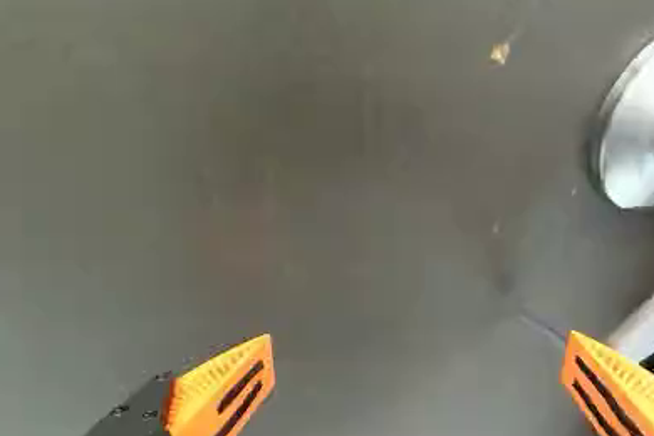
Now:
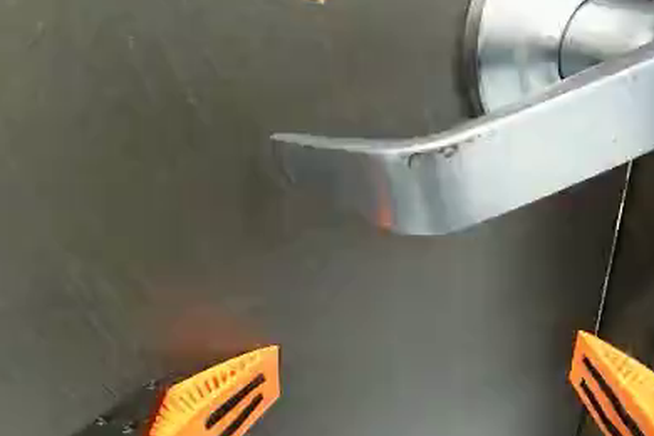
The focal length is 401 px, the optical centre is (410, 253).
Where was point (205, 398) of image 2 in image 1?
moved
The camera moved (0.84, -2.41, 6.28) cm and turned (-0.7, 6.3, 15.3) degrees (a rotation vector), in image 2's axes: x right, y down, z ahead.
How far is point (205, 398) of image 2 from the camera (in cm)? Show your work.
Match in image 1: it moved, so can't triangulate
Estimated depth: about 13.3 cm
